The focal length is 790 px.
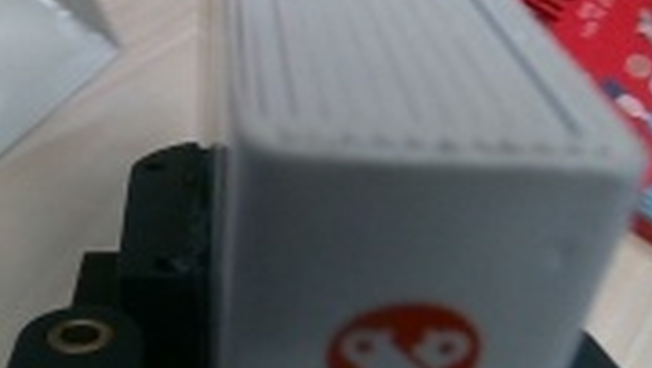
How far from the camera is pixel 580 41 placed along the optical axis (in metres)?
0.330

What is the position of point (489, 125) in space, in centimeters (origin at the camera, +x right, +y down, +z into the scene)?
(0.8, -0.3, 4.2)

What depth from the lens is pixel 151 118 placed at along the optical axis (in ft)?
0.857

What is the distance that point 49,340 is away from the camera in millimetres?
70

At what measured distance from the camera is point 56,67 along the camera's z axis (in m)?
0.259

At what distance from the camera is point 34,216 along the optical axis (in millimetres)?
229

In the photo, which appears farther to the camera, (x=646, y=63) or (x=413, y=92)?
(x=646, y=63)

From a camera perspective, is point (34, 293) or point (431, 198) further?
point (34, 293)

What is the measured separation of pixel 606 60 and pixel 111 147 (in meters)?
0.197

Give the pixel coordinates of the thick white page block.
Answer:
[366,30]

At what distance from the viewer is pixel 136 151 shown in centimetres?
25.2

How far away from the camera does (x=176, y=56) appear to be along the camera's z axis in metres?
0.278

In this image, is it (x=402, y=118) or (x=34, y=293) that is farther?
(x=34, y=293)

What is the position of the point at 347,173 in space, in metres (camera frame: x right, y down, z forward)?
(0.001, -0.001, 0.040)

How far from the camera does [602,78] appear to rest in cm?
32.2

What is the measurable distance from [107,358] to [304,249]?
3.4cm
